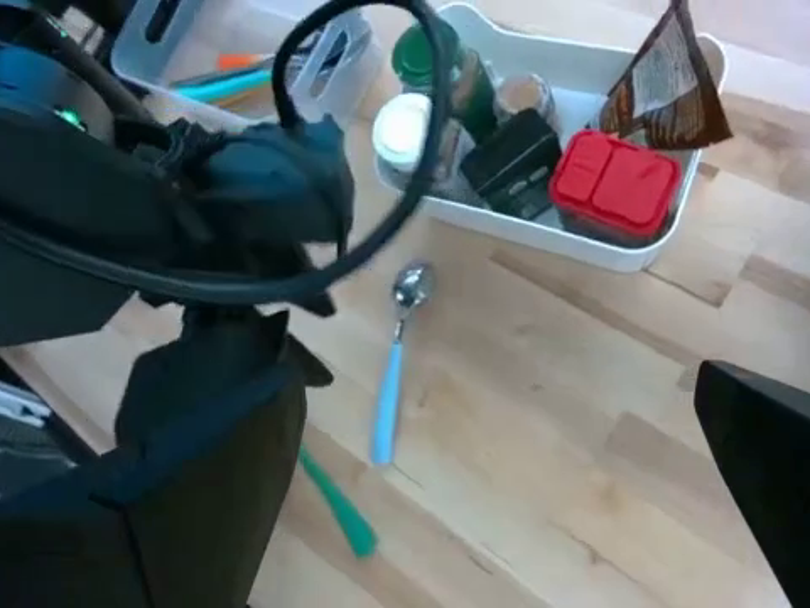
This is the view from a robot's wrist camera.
**After flipping this image so left swaps with right, is the brown packet at (667, 93) on the left or right?**
left

**Should someone behind the camera, looking the same way, grab the brown packet at (667, 93) with their left or right hand to avoid reaching across their body?**
right

**Splitting the photo down the middle, which half would be wrong to throw away if the red box at (616, 183) is needed, right or left?**
right

**Drag the white tray at (589, 247) horizontally toward the nearest side edge of the frame. Which of its sides is at the front, left or right?**
right

